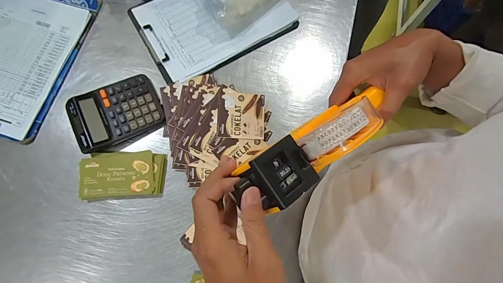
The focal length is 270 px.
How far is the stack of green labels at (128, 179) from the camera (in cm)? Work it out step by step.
Opposite edges: (79, 178), (166, 172)
Real size ≈ 16.3 cm
Apparent size = √((166 - 79)² + (178 - 172)²) = 87 px
Distance from the camera = focal length × real size / apparent size = 270 × 16.3 / 87 = 50.6 cm
